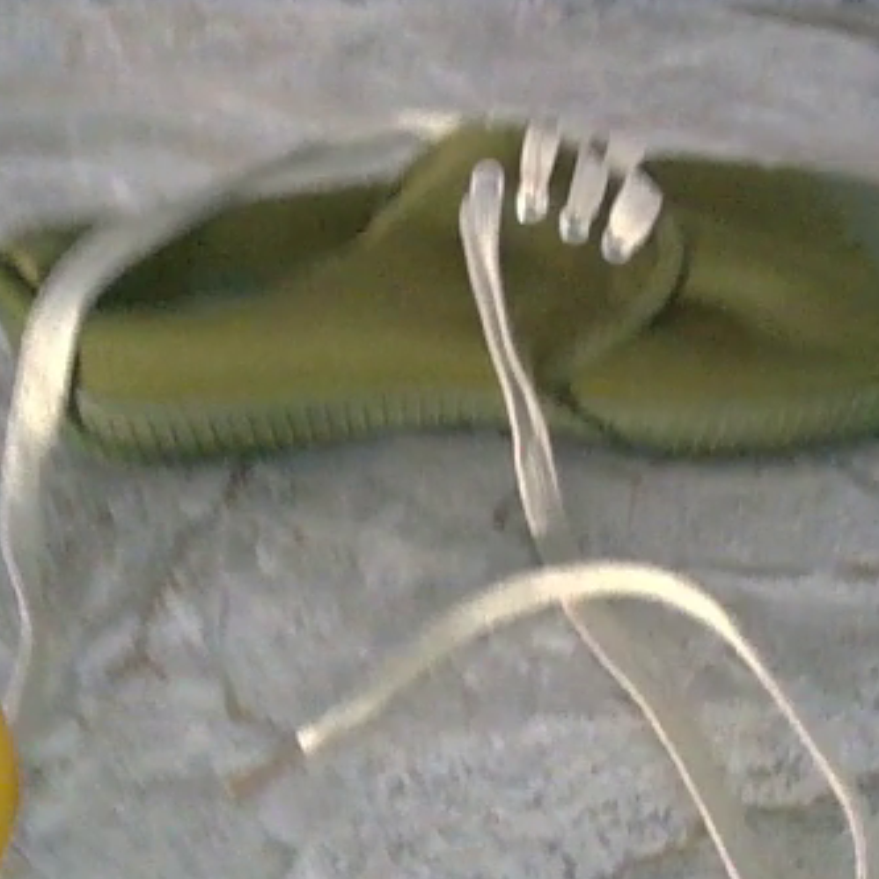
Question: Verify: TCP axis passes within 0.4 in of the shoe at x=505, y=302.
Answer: Nope.

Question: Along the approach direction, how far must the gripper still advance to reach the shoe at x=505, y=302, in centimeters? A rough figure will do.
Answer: Approx. 16 cm.

